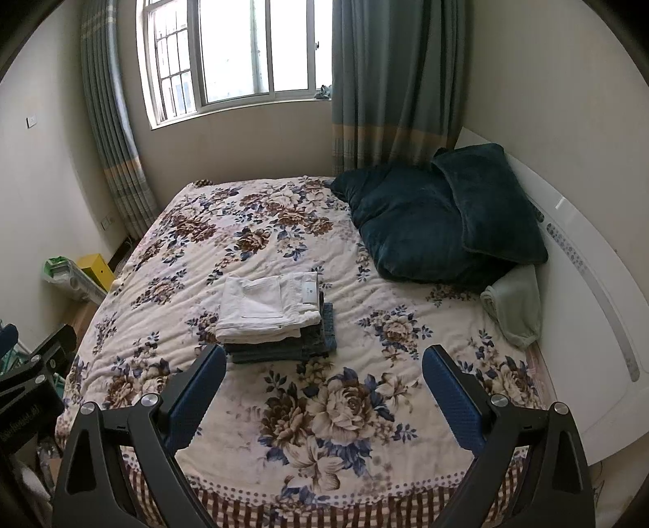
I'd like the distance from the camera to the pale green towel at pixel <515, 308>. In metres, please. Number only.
0.667

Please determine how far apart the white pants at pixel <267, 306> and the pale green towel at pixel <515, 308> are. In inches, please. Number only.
31.9

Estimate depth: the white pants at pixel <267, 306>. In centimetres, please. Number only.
64.3

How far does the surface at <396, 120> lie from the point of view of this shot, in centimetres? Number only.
135.4

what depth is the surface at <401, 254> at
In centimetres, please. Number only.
81.6

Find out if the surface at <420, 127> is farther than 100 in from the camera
no

